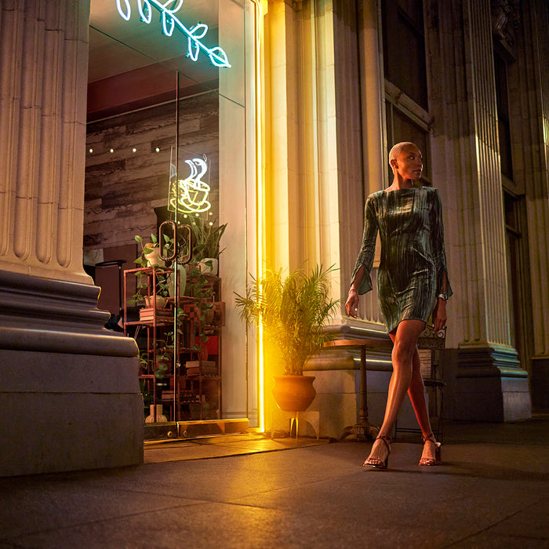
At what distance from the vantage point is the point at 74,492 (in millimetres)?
2471

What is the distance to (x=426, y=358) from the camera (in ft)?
19.4

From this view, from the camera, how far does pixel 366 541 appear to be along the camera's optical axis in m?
1.72

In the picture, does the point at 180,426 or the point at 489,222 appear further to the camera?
the point at 489,222

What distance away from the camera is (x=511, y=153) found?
43.3 ft

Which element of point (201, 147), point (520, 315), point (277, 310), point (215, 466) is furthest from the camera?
point (520, 315)

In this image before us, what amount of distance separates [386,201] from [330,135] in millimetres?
3151

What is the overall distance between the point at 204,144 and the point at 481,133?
16.4 ft

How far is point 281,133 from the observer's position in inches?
262

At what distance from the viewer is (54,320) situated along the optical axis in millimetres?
3479

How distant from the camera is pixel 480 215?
9469mm

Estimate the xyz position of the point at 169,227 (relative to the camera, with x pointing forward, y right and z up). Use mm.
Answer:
(6219, -967, 438)

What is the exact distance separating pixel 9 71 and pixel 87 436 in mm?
1975

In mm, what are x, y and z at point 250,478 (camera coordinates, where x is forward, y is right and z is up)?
(2986, -106, -903)

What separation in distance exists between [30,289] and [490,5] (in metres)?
10.7

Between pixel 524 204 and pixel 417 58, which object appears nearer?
pixel 417 58

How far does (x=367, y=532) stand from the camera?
72.2 inches

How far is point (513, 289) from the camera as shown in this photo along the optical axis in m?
12.7

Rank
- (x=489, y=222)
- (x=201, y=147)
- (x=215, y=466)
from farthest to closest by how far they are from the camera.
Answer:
(x=489, y=222)
(x=201, y=147)
(x=215, y=466)

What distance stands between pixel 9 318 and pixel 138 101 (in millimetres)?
7707

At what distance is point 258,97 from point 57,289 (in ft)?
12.6

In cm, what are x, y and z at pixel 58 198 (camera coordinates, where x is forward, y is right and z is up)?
(377, -121, 42)

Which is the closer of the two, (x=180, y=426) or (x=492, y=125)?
(x=180, y=426)
